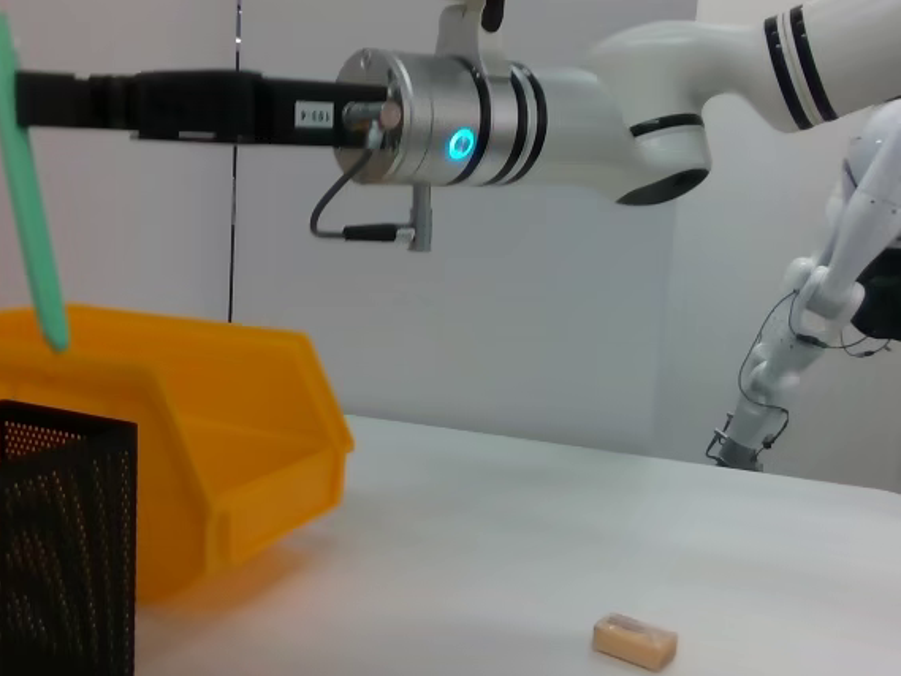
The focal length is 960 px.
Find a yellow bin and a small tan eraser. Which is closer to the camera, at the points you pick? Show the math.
Yellow bin: at (244, 445), depth ≈ 55.8 cm
Small tan eraser: at (627, 640), depth ≈ 43.2 cm
Depths: 43.2 < 55.8
Closer to the camera: small tan eraser
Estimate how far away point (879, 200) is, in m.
1.759
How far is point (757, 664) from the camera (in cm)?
44.2
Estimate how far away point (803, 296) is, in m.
1.839
